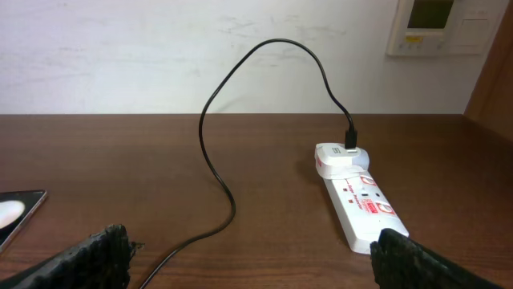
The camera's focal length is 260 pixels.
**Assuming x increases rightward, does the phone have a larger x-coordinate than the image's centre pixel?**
no

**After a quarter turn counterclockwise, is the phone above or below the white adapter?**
below

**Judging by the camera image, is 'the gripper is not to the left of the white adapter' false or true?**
false

